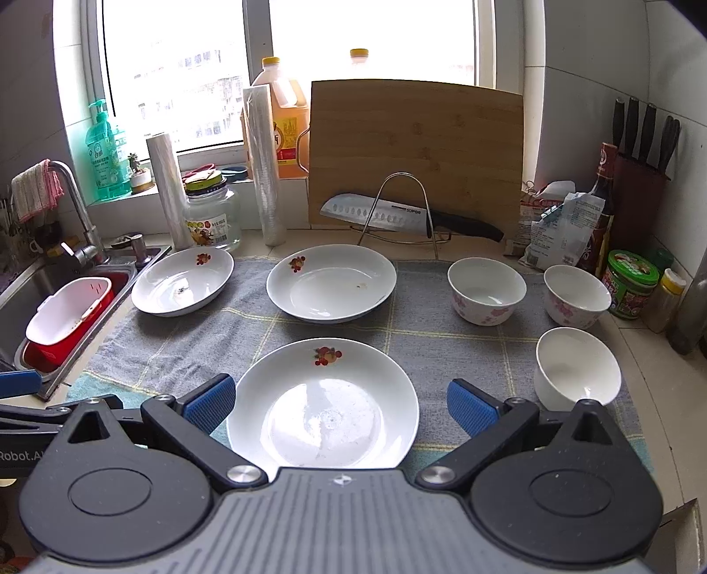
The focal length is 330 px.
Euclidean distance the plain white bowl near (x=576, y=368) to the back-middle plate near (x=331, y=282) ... 14.2 inches.
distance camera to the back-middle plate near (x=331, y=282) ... 19.4 inches.
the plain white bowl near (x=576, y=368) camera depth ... 12.2 inches.
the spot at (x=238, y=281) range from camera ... 20.1 inches.
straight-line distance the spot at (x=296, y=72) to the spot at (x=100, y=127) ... 21.6 inches.
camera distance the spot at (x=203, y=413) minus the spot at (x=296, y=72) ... -16.1 inches.
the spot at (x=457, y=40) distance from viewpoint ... 19.8 inches.
